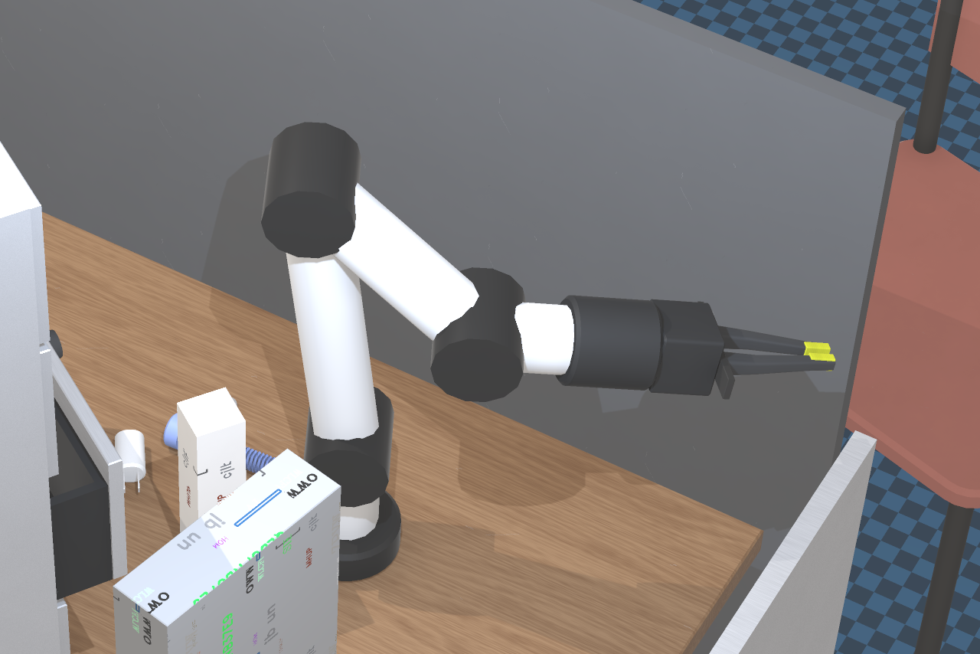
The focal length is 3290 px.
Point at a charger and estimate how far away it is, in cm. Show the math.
Position in the image: (132, 455)
Edge pixels: (129, 429), (131, 481)
Apparent size = sqrt((131 - 129)**2 + (481 - 429)**2) = 52 px
Actual size ~ 4.7 cm
Distance from the camera = focal length * actual size / apparent size = 3290 * 4.7 / 52 = 297.4 cm
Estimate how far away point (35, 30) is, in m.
3.174
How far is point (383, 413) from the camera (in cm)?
276.6
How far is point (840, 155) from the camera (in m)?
2.750
